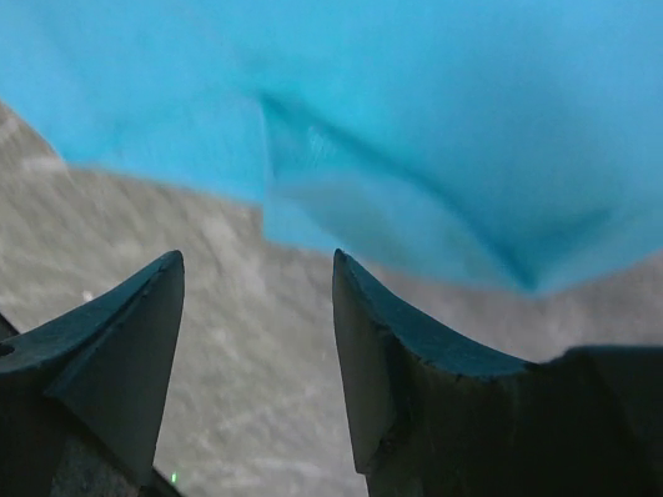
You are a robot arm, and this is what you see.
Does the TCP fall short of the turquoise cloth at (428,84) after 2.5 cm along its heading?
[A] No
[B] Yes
B

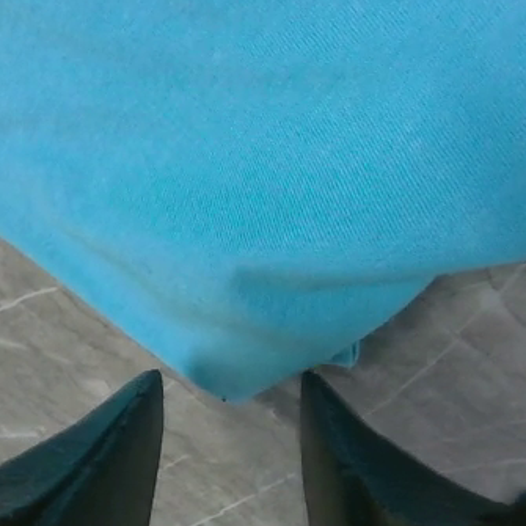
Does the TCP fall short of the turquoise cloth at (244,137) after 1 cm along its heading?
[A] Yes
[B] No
A

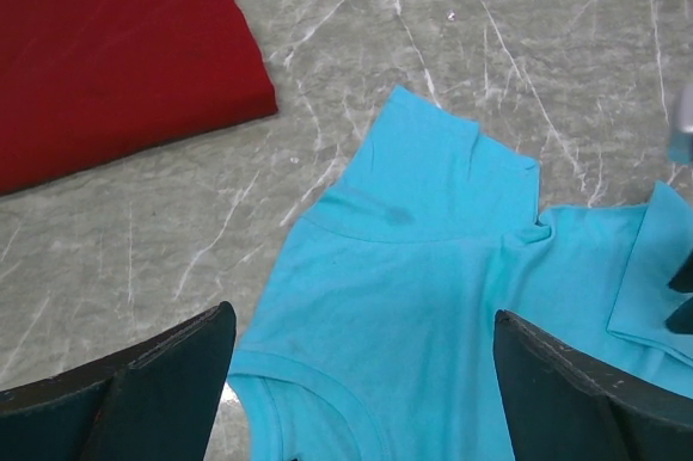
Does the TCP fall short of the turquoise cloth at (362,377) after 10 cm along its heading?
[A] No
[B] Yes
A

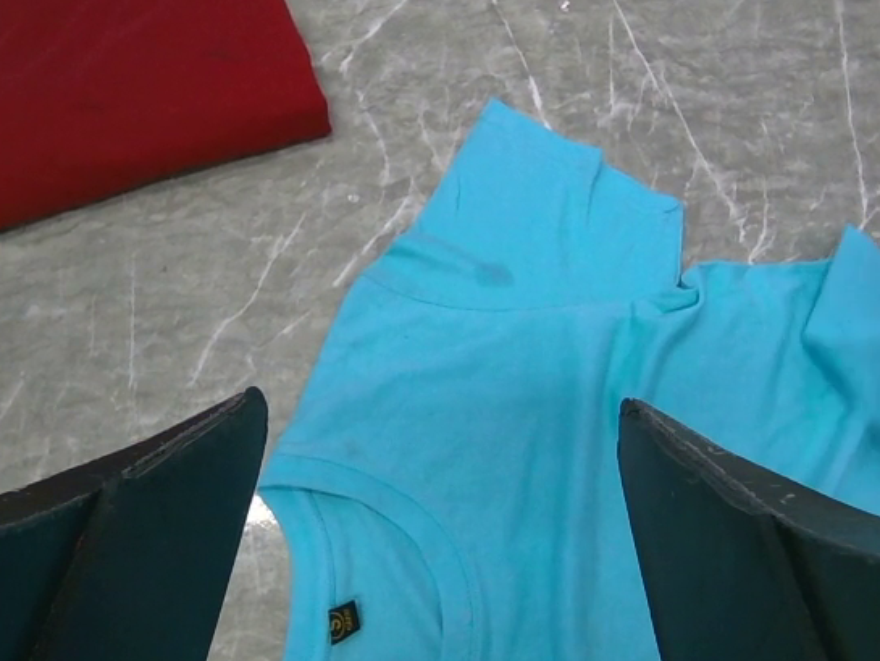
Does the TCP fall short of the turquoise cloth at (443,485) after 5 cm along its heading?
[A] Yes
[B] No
A

